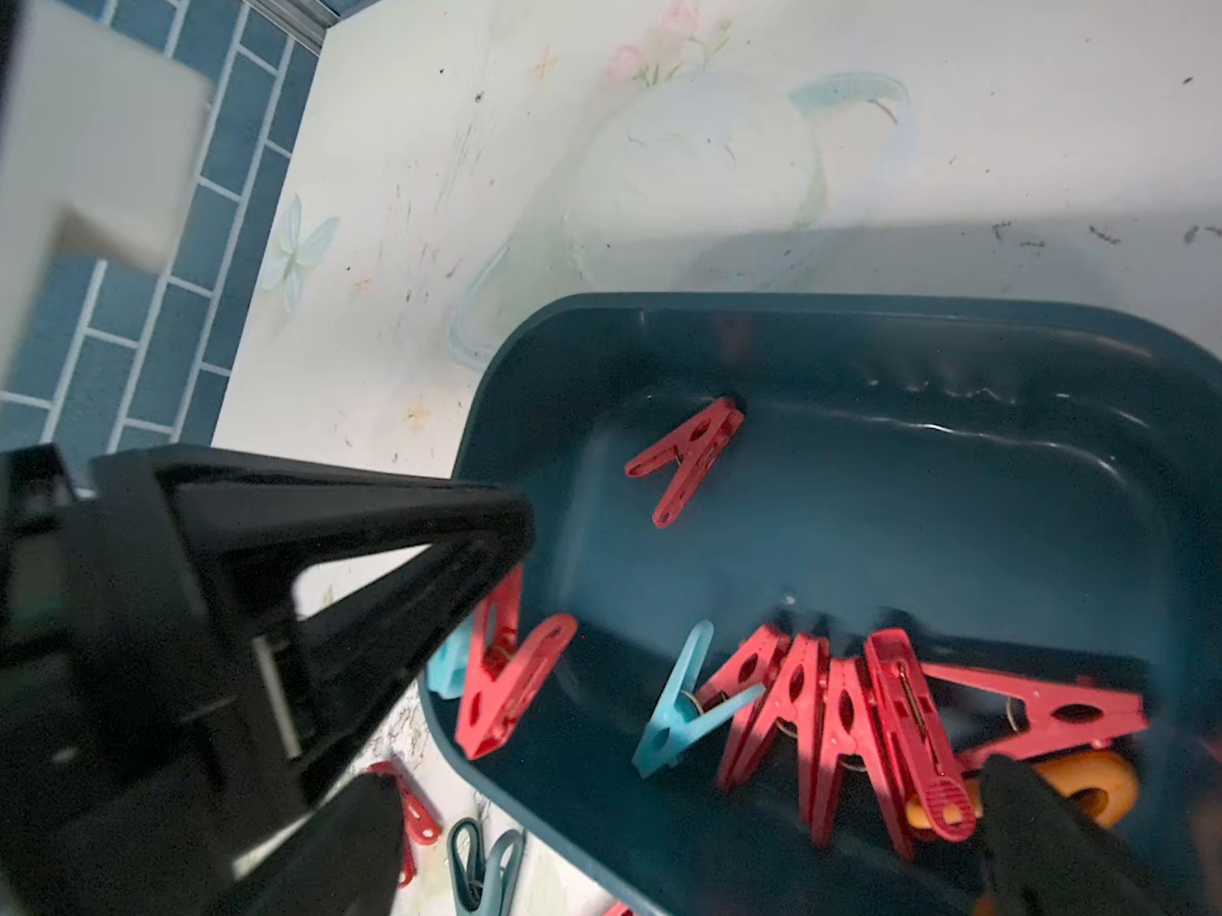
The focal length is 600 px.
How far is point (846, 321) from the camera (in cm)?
17.5
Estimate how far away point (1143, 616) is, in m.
0.169
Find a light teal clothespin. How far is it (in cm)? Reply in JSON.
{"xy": [680, 723], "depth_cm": 21.9}
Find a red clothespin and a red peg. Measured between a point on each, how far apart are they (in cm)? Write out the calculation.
Red clothespin: pixel (507, 671), depth: about 20.4 cm
Red peg: pixel (751, 667), depth: about 21.8 cm
Difference in the image plane: about 8.5 cm
Depth difference = 21.8 - 20.4 = 1.4 cm
Distance = sqrt(difference in the image plane^2 + depth difference^2) = sqrt(8.5^2 + 1.4^2) = 8.6 cm
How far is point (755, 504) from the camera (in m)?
0.238
